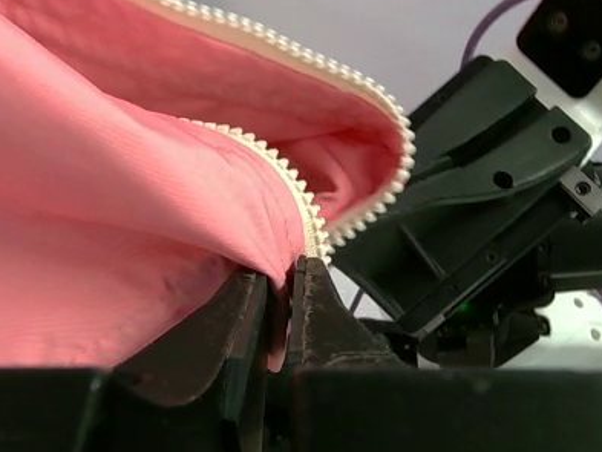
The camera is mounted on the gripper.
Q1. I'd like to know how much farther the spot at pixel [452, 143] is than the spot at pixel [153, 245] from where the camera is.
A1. 2.5 inches.

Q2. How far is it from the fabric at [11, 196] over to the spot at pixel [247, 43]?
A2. 2.7 inches.

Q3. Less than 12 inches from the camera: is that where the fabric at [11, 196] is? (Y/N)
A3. Y.

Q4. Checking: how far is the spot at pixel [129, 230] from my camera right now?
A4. 5.7 inches.

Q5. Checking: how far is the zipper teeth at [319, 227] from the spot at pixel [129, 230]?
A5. 1.8 inches.

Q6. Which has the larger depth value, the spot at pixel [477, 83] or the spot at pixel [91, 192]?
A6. The spot at pixel [477, 83].

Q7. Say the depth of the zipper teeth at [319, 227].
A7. 5.8 inches.

